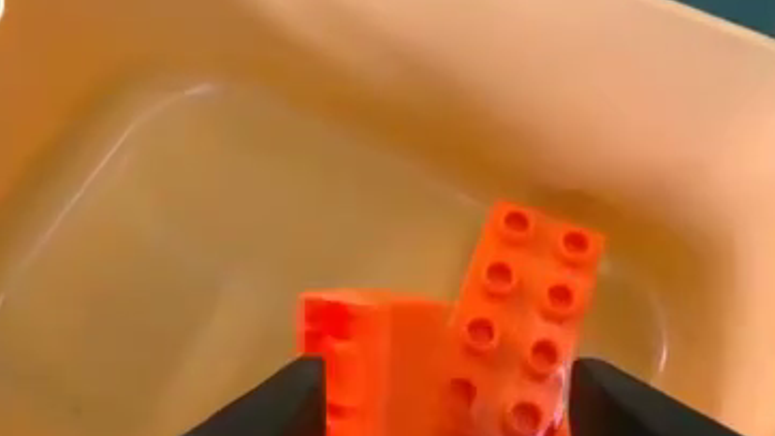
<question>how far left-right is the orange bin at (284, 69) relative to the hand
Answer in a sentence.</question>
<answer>For the fingers to line up with the orange bin, the hand should shift 0.043 m to the left.</answer>
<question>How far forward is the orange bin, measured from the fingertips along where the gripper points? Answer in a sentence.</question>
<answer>The forward distance from the fingertips along the tool axis to the orange bin is 0.115 m.</answer>
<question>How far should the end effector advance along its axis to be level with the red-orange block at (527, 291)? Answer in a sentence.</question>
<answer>The gripper's remaining advance to be level with the red-orange block at (527, 291) is 0.064 m.</answer>
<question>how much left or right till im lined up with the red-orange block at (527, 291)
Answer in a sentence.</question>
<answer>The left-right offset of the red-orange block at (527, 291) with respect to the end effector is 0.022 m to the right.</answer>
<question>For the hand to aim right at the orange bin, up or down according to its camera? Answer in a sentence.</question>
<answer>To be aimed dead at the orange bin, I should move in my camera view up.</answer>
